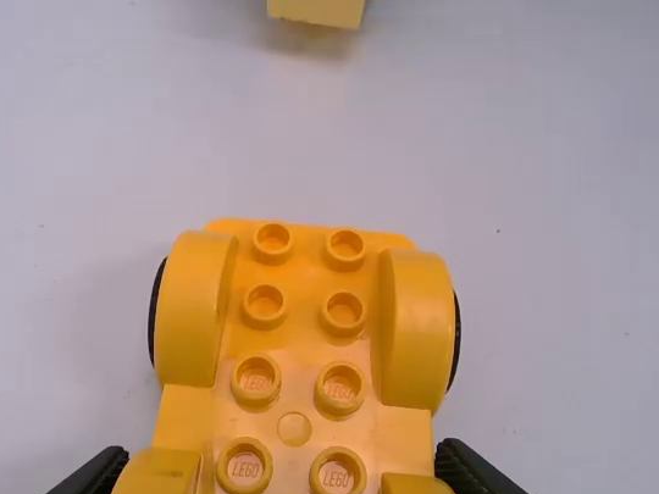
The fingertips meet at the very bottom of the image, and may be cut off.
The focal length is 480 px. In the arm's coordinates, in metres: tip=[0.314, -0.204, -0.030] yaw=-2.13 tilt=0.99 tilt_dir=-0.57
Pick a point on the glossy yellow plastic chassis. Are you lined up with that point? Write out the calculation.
Glossy yellow plastic chassis: pixel (293, 395)
Where the gripper would land if lowered straight down: (281, 470)
Gap right in the image ≈ 0.002 m
Gap up in the image ≈ 0.010 m
Image right, in the arm's axes = (cos(yaw), sin(yaw)) = (cos(-2.13), sin(-2.13)) = (-0.531, -0.848)
Image up, in the arm's axes = (-sin(yaw), cos(yaw)) = (0.848, -0.531)
Move = gap right · image right + gap up · image up = 0.002 · (-0.531, -0.848) + 0.010 · (0.848, -0.531) = (0.007, -0.007) m
Goal = tip + move = (0.314, -0.204) + (0.007, -0.007) = (0.321, -0.211) m
Length of the move = √(0.007² + (-0.007)²) = 0.010 m
Lined up (within 0.02 m)? 0.010 < 0.02, so yes
